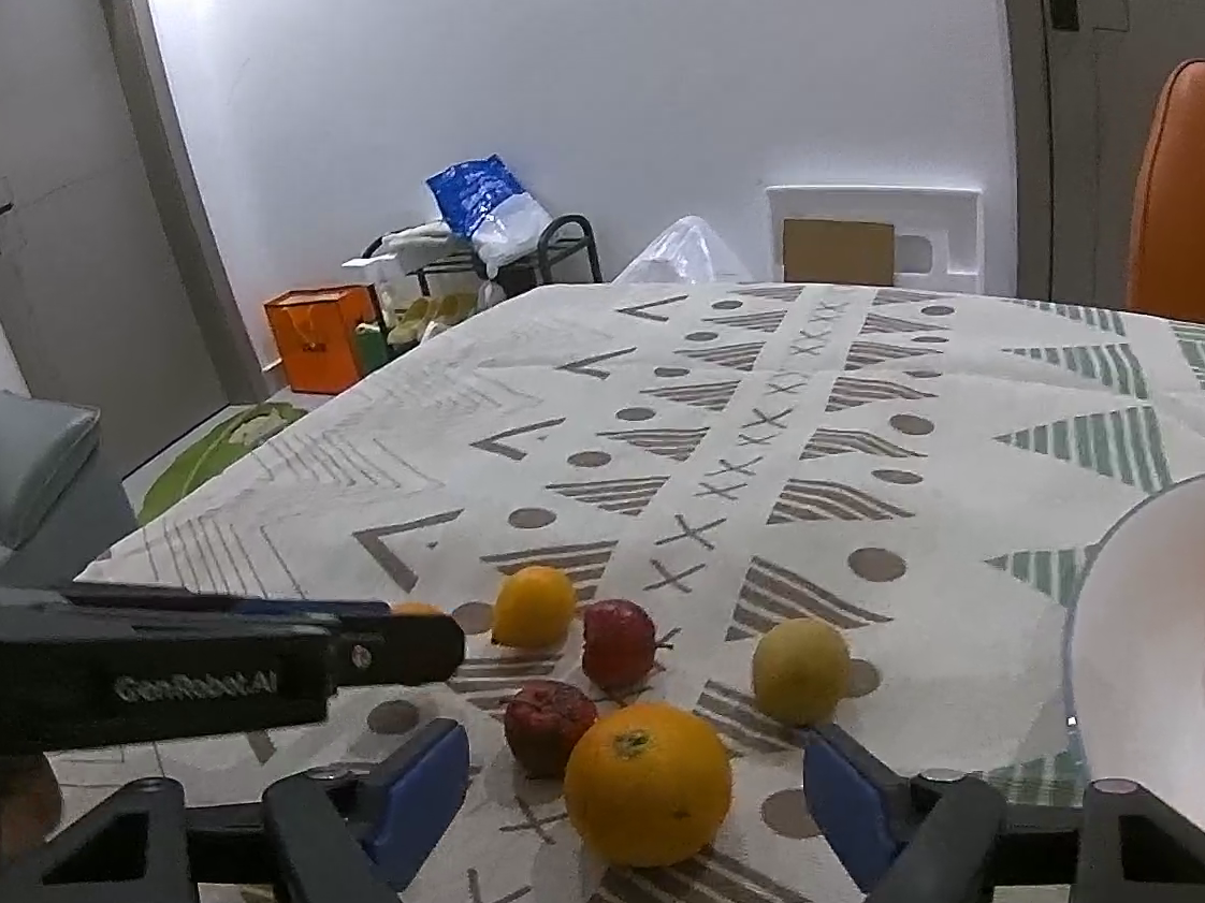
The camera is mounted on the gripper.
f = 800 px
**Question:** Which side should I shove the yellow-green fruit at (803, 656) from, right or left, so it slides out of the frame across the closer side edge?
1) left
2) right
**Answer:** 1

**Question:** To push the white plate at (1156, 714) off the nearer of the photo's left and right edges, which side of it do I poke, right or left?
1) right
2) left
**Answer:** 2

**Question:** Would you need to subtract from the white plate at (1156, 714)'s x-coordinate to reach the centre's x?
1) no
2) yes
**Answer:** 2

